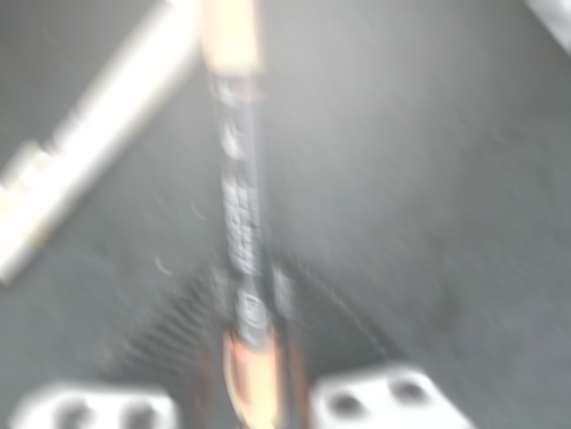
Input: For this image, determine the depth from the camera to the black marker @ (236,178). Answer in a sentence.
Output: I'd say 9.7 cm.
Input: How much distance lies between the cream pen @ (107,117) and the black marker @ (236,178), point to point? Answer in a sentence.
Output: They're about 3.4 cm apart.
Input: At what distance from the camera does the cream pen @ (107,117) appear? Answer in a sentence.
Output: The cream pen @ (107,117) sits about 9.6 cm away.
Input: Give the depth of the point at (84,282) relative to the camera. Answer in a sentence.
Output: Its depth is about 12.3 cm.
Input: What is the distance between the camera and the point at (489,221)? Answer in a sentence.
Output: It's 11.7 cm away.
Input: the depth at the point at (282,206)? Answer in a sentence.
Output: The depth is 11.4 cm.
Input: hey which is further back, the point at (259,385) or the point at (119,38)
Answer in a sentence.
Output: The point at (259,385) is the more distant one.
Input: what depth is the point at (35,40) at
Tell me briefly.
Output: Roughly 9.6 cm.
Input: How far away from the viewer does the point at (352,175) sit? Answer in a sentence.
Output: It's about 11.1 cm away.
